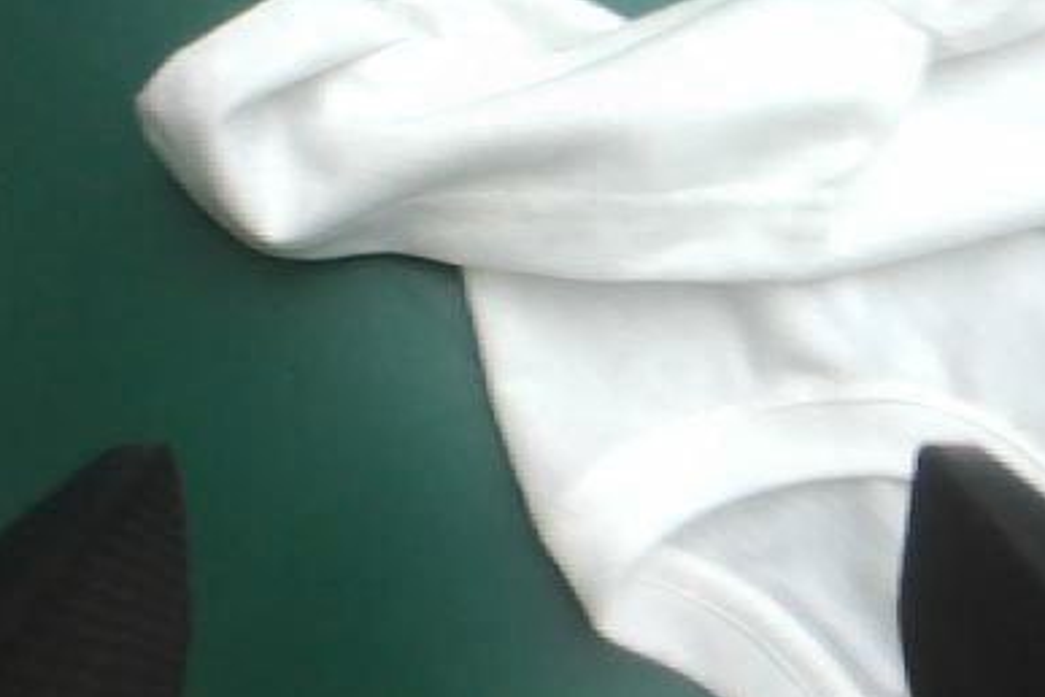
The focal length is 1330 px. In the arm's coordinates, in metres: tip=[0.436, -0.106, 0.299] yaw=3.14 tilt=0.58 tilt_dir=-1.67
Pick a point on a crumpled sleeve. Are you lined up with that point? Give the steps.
Crumpled sleeve: at (500, 122)
Going straight down, the gripper lands at: (501, 504)
Offset right in the image ≈ 0.001 m
Offset up in the image ≈ 0.089 m
Image right, in the arm's axes = (cos(yaw), sin(yaw)) = (cos(3.14), sin(3.14)) = (-1.000, 0.002)
Image up, in the arm's axes = (-sin(yaw), cos(yaw)) = (-0.002, -1.000)
Move = offset right · image right + offset up · image up = 0.001 · (-1.000, 0.002) + 0.089 · (-0.002, -1.000) = (-0.001, -0.089) m
Goal = tip + move = (0.436, -0.106) + (-0.001, -0.089) = (0.435, -0.195) m
Distance to move = √((-0.001)² + (-0.089)²) = 0.089 m
Lined up (within 0.02 m)? 0.089 ≥ 0.02, so no
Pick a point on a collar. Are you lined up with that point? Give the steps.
Collar: at (770, 471)
Going straight down, the gripper lands at: (501, 504)
Offset right in the image ≈ 0.067 m
Offset up in the image ≈ 0.006 m
Image right, in the arm's axes = (cos(yaw), sin(yaw)) = (cos(3.14), sin(3.14)) = (-1.000, 0.002)
Image up, in the arm's axes = (-sin(yaw), cos(yaw)) = (-0.002, -1.000)
Move = offset right · image right + offset up · image up = 0.067 · (-1.000, 0.002) + 0.006 · (-0.002, -1.000) = (-0.067, -0.006) m
Goal = tip + move = (0.436, -0.106) + (-0.067, -0.006) = (0.369, -0.112) m
Distance to move = √((-0.067)² + (-0.006)²) = 0.067 m
Lined up (within 0.02 m)? 0.067 ≥ 0.02, so no
